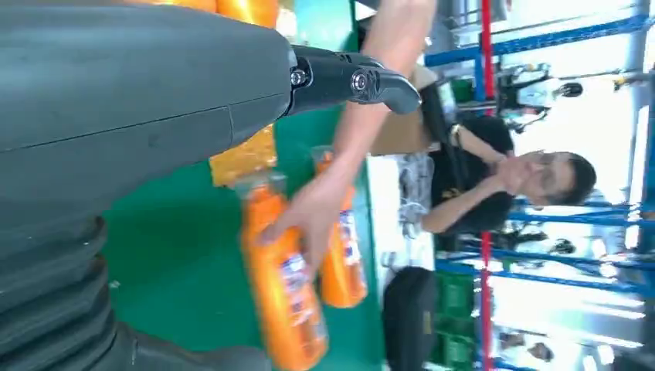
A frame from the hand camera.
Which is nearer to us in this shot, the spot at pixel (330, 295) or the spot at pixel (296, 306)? The spot at pixel (296, 306)
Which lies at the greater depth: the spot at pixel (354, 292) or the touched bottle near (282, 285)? The spot at pixel (354, 292)
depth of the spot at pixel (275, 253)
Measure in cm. 42.6 centimetres
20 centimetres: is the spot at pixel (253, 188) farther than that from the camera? Yes
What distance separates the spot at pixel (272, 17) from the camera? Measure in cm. 38.8 centimetres
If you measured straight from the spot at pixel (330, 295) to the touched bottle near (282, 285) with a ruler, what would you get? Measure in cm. 16.6 centimetres
